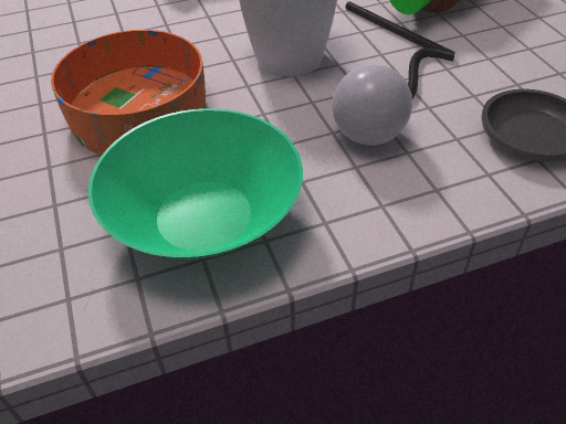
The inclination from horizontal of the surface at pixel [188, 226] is 0 deg.
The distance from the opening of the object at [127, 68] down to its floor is 0.03 m.
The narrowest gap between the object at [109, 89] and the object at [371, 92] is 0.08 m.
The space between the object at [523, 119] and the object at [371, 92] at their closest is 0.04 m.
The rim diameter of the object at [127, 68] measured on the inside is 0.09 m.
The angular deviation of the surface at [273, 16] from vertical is 7 deg.
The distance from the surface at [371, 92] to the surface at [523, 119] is 0.11 m.
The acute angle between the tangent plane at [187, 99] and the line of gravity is 1 deg.
